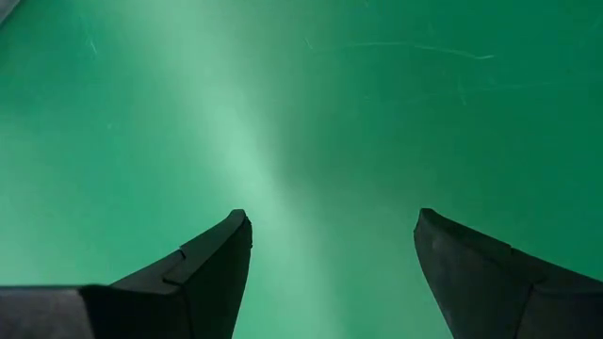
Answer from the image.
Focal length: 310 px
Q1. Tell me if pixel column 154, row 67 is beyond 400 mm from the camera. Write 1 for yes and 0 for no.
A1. 0

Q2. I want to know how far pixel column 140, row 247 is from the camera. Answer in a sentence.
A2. The depth of pixel column 140, row 247 is 258 mm.

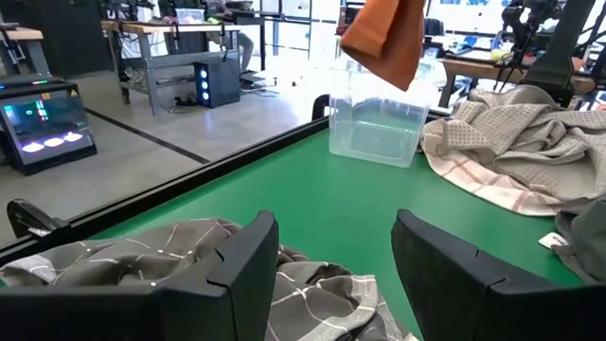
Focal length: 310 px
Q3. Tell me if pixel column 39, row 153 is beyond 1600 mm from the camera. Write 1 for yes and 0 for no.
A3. 1

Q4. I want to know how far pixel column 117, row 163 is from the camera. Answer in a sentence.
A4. The depth of pixel column 117, row 163 is 2174 mm.

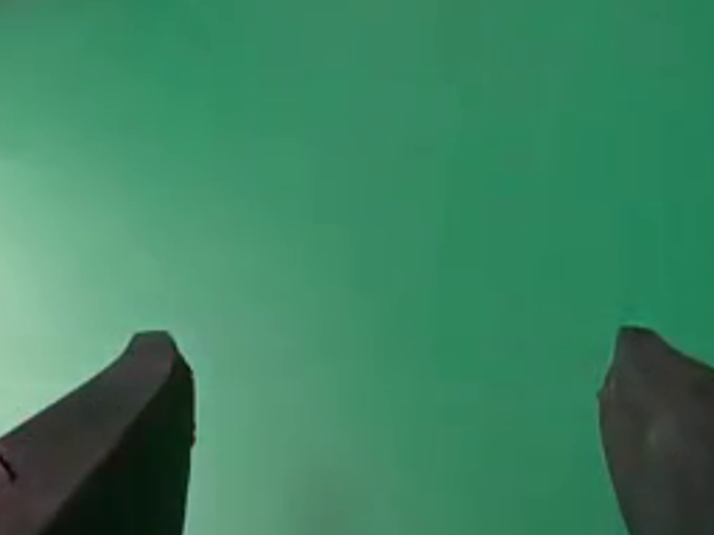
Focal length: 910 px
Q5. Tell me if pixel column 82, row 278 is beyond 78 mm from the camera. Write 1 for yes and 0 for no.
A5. 1

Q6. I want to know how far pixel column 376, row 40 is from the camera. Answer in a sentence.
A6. The depth of pixel column 376, row 40 is 239 mm.

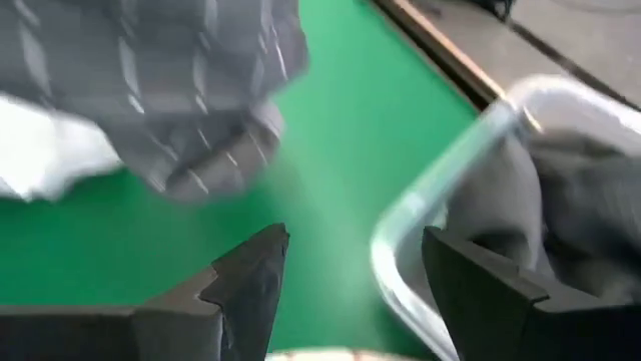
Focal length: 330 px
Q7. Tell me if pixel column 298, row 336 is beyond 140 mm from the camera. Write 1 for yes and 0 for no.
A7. 1

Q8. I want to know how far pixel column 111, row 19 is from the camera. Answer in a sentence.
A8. The depth of pixel column 111, row 19 is 148 mm.

